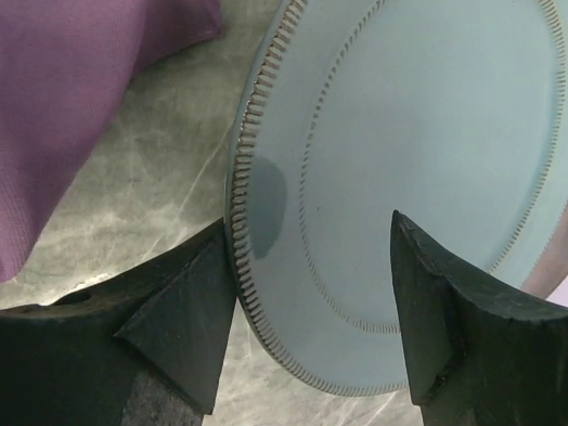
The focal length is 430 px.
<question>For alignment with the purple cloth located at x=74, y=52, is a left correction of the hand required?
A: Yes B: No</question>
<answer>A: Yes</answer>
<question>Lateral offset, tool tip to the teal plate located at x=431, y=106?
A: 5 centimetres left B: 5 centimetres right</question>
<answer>B: 5 centimetres right</answer>
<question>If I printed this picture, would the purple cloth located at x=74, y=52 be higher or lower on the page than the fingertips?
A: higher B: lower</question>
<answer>A: higher</answer>
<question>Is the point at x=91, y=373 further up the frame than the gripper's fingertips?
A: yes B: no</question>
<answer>B: no</answer>
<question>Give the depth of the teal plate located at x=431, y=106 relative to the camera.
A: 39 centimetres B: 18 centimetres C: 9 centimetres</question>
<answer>B: 18 centimetres</answer>
